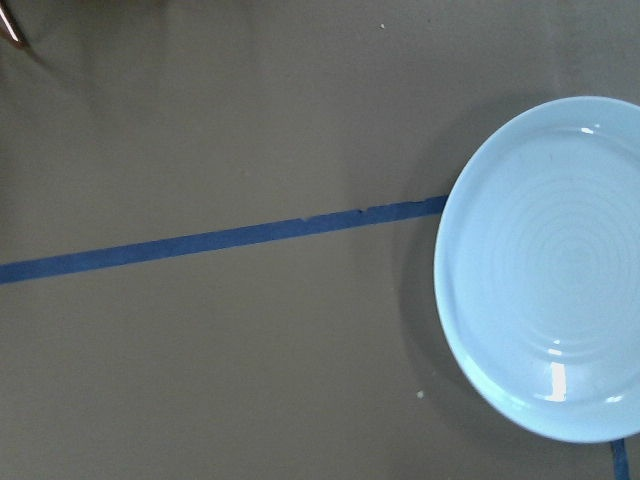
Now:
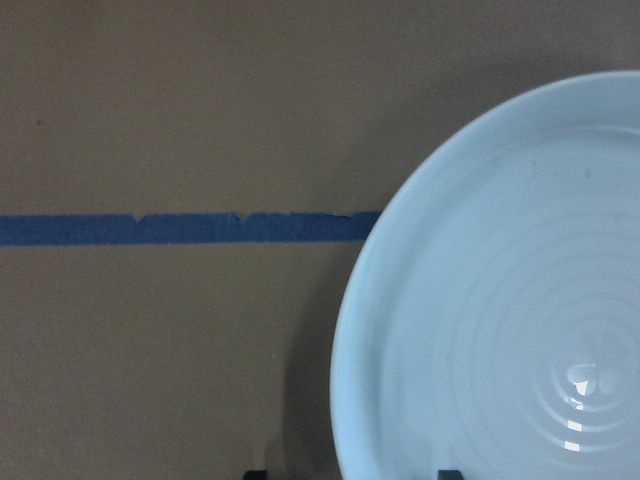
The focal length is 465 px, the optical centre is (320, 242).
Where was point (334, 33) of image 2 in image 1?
[413, 86]
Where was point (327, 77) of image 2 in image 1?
[414, 109]
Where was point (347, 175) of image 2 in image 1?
[434, 159]
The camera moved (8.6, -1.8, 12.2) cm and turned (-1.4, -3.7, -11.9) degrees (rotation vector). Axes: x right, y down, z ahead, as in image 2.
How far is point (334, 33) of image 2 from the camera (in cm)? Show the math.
Match in image 1: (413, 86)
Lens distortion: small
Without the rotation = (413, 86) rotated by (1.4, 3.7, 11.9) degrees = (478, 97)
Disparity in x = 478 - 334 = 144 px
Pixels from centre = 478 - 320 = 158 px
Depth = (focal length · move right - pixels from centre · move ahead) / disparity = (465 · 8.6 - 158 · 12.2) / 144 = (3999 - 1927.6) / 144 = 2071.4 / 144 = 14.4 cm
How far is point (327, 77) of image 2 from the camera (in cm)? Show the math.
Match in image 1: (414, 109)
Lens distortion: small
Without the rotation = (414, 109) rotated by (1.4, 3.7, 11.9) degrees = (474, 120)
Disparity in x = 474 - 327 = 147 px
Pixels from centre = 474 - 320 = 154 px
Depth = (focal length · move right - pixels from centre · move ahead) / disparity = (465 · 8.6 - 154 · 12.2) / 147 = (3999 - 1878.8) / 147 = 2120.2 / 147 = 14.4 cm
